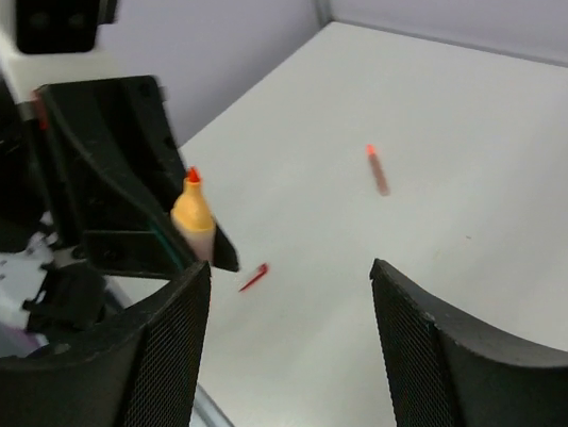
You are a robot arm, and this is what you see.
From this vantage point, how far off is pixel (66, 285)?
Approx. 457 mm
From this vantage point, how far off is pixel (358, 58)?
Approx. 810 mm
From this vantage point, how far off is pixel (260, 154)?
Approx. 716 mm
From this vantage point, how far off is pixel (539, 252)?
Approx. 465 mm
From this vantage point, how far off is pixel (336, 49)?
Approx. 852 mm
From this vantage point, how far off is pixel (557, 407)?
Approx. 48 mm
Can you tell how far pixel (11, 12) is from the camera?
Approx. 190 mm
